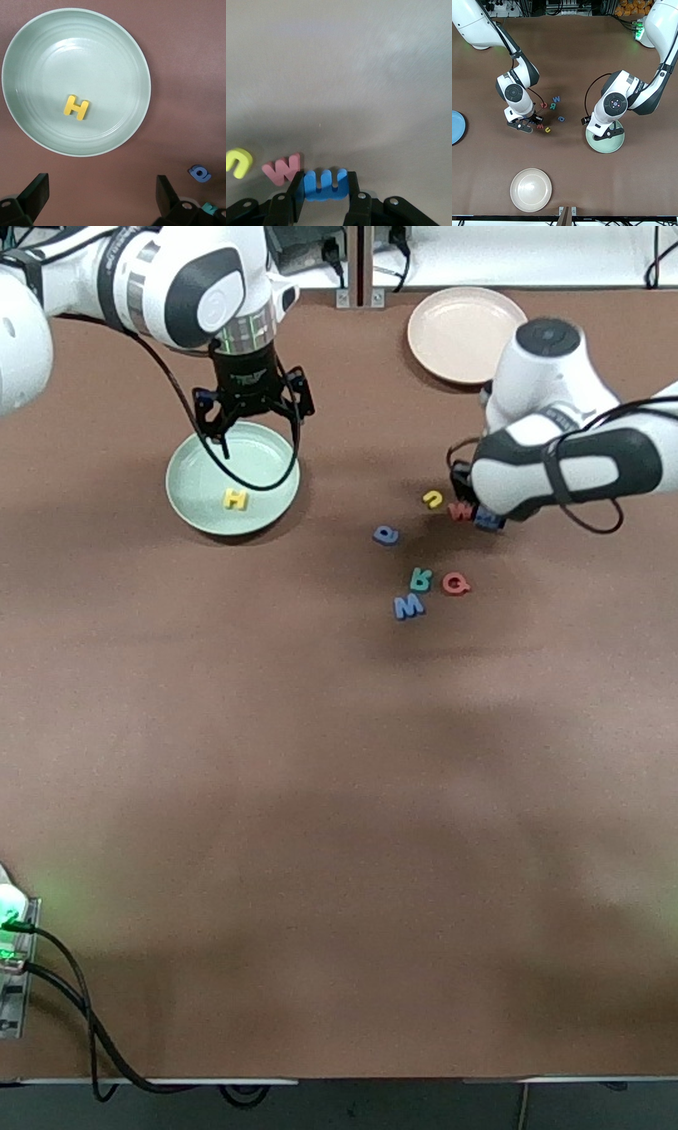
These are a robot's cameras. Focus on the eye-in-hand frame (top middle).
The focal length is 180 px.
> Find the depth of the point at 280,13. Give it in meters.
0.161 m
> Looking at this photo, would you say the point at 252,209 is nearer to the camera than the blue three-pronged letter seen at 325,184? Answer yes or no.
Yes
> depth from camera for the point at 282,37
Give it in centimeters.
16.3 cm
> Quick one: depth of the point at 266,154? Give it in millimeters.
176 mm
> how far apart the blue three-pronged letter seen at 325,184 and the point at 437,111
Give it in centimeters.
12.0 cm
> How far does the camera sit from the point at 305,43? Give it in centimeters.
16.3 cm
